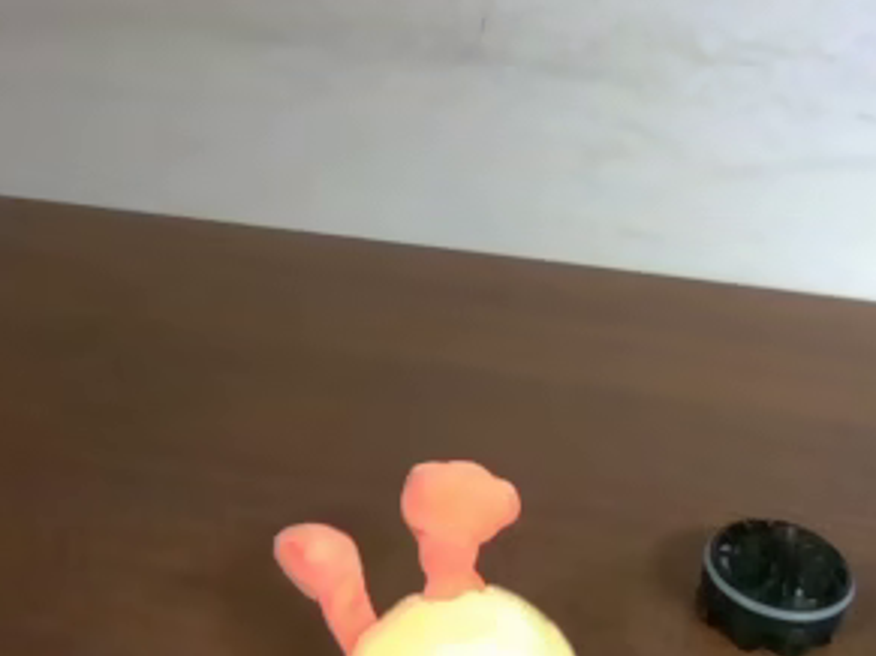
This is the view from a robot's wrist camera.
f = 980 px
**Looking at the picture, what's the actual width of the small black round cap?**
0.051 meters

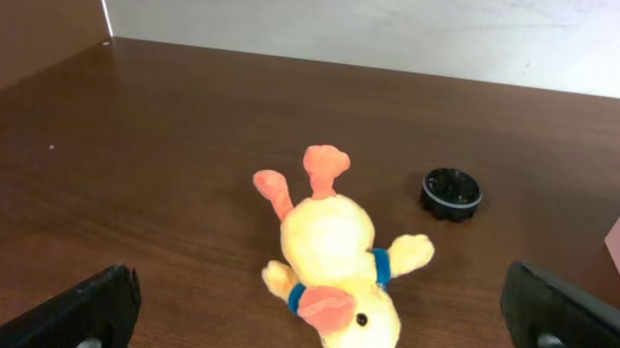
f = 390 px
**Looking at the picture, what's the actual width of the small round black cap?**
0.052 meters

